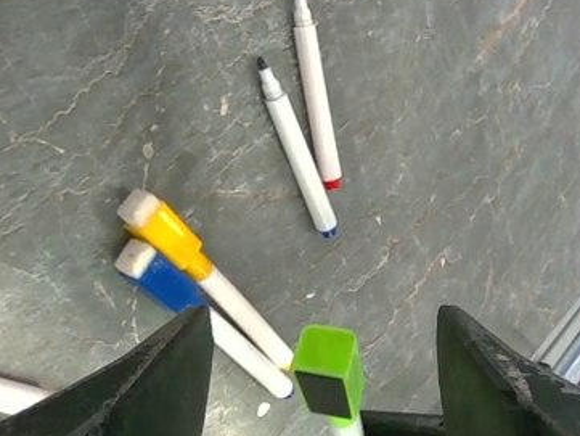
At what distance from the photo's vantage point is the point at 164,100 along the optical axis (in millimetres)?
219

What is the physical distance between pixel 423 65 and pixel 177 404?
264 mm

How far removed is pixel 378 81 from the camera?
305mm

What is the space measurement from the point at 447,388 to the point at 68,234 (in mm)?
129

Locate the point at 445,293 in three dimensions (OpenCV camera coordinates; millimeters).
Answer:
(99, 48, 391)

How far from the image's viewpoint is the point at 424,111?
1.118 ft

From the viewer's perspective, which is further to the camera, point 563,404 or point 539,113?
point 539,113

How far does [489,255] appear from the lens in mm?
430

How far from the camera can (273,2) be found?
248mm

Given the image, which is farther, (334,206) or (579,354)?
(579,354)

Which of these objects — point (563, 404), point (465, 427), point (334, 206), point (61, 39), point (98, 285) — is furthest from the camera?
point (334, 206)

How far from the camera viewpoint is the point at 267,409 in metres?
0.282

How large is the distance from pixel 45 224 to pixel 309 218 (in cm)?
12.1

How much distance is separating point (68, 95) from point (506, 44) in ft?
0.990

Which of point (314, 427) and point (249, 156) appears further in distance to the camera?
point (314, 427)

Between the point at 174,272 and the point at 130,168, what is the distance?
38 millimetres

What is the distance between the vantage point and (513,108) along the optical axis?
423 millimetres

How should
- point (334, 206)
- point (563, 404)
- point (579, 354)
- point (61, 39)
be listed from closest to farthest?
point (563, 404), point (61, 39), point (334, 206), point (579, 354)

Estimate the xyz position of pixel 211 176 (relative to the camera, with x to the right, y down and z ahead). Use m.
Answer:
(-0.029, -0.016, 0.239)

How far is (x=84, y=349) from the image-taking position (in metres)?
0.210

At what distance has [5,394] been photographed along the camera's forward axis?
0.608 ft

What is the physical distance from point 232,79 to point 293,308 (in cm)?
10.6

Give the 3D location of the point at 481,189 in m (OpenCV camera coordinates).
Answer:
(0.125, -0.019, 0.404)
